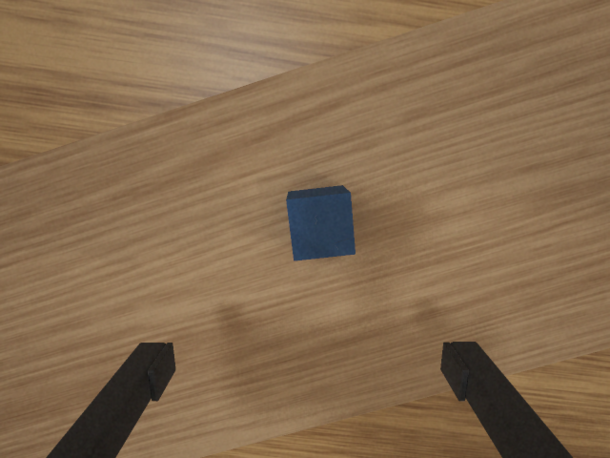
Give me the depth of the block at (x=320, y=222). I need it in centimetres. No need to be exact.
16 cm.
Range to the surface at (x=72, y=268), in centimetres? No need to be exact.
20 cm.
Check which of the surface at (x=284, y=218) and the surface at (x=125, y=448) is farther from the camera.
The surface at (x=125, y=448).
How much distance lies between the surface at (x=225, y=77) and the block at (x=320, y=222), point to point, in centimetres? No need to be exact.
9 cm.
Could you tell me how far apart the surface at (x=72, y=268) and the surface at (x=423, y=122) really are, in centimetres? No need to be exact.
22 cm.
camera to the surface at (x=423, y=122) distance pls
I need it in centimetres. No need to be exact.
18 cm.
Would you say the surface at (x=67, y=15) lies more than 7 cm from where the camera is? (yes/no)
Yes.
how far the surface at (x=125, y=448) from the surface at (x=284, y=218)
I need it in centimetres. No need to be exact.
19 cm.
